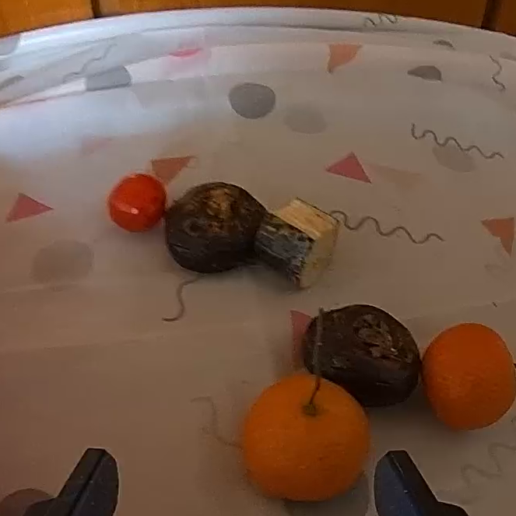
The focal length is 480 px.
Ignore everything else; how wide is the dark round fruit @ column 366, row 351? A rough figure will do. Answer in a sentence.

My estimate is 4 cm.

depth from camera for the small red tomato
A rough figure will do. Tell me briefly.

About 21 cm from the camera.

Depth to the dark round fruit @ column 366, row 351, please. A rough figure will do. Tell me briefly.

Approximately 16 cm.

